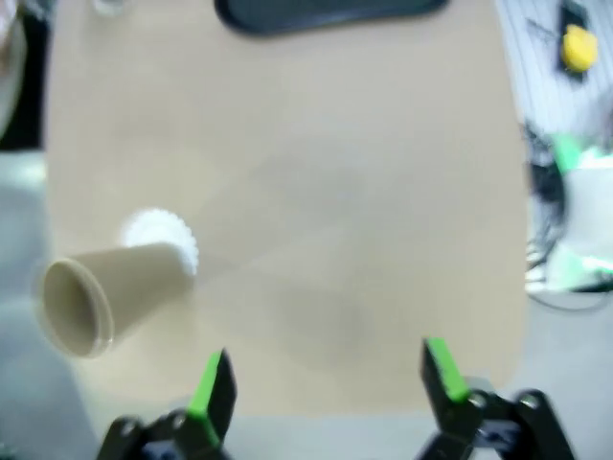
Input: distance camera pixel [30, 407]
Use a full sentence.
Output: Relative to the camera, pixel [30, 407] sits at a depth of 1438 millimetres.
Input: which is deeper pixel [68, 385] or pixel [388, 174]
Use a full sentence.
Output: For pixel [68, 385] versus pixel [388, 174], the deeper object is pixel [68, 385].
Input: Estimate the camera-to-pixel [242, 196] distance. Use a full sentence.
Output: In camera coordinates, pixel [242, 196] has a depth of 356 millimetres.
